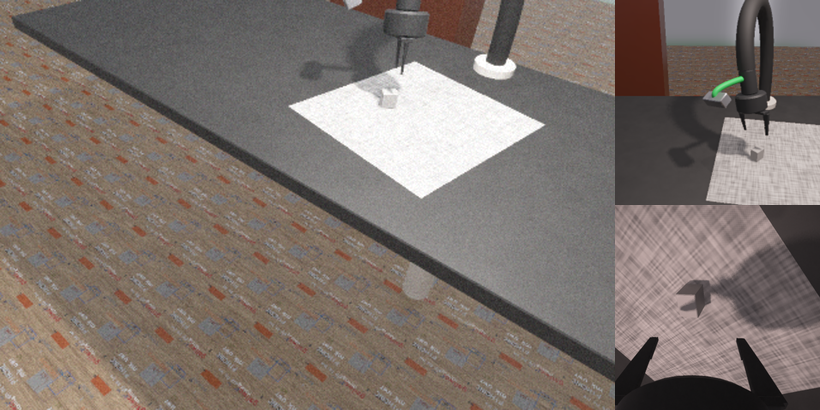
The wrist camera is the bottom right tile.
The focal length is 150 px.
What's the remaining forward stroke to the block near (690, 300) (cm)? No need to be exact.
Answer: 4 cm.
